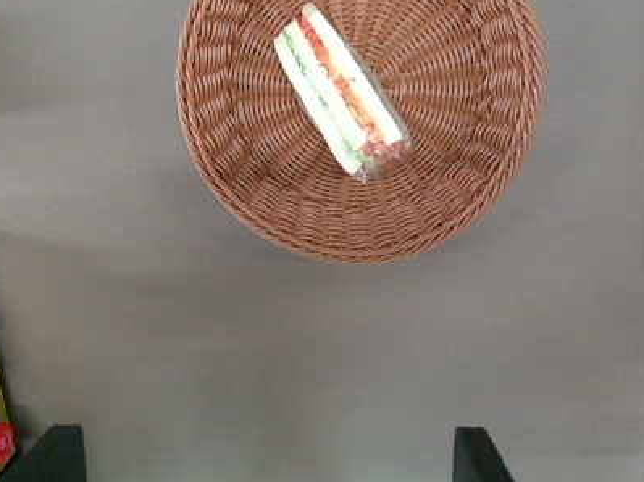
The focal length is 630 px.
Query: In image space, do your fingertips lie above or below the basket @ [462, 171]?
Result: In the picture, the fingertips are below the basket @ [462, 171].
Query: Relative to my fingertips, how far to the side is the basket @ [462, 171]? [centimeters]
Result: Approximately 13.8 cm to the right.
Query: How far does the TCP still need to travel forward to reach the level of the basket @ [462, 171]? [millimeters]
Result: 395 mm ahead.
